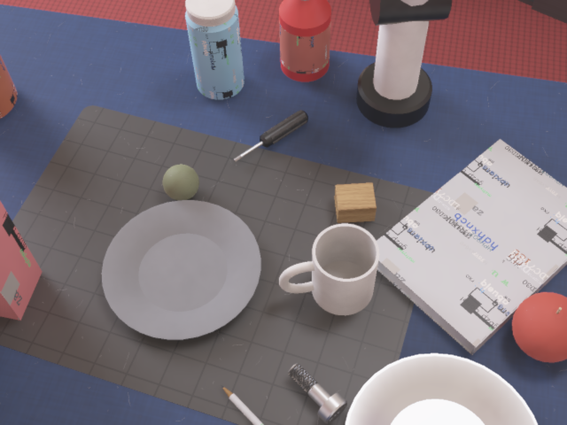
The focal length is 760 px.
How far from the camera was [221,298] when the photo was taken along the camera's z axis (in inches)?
32.53

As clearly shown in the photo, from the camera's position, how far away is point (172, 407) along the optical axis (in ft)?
2.525

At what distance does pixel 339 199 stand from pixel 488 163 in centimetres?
18.7

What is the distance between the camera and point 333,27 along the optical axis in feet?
7.358

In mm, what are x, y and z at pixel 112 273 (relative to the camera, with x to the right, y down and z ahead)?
(-188, 67, 840)

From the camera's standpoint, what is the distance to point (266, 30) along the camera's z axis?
7.351 ft

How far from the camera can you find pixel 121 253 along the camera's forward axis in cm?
85.5

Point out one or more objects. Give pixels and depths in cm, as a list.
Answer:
- screwdriver (279,131): 94.0 cm
- mug (338,260): 85.2 cm

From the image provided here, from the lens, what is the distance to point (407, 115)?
940 mm

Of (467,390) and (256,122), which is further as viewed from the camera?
(256,122)

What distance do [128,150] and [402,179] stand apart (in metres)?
0.342

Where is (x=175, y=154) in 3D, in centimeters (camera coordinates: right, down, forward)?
(-13.4, -7.2, 94.6)

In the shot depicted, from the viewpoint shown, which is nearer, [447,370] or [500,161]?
[447,370]

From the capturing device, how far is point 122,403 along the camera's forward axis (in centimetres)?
77.3

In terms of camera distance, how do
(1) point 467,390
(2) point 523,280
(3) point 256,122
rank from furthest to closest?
(3) point 256,122 → (2) point 523,280 → (1) point 467,390

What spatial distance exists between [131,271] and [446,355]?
353 millimetres

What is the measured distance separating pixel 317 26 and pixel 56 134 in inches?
14.07

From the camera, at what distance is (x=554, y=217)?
0.860 meters
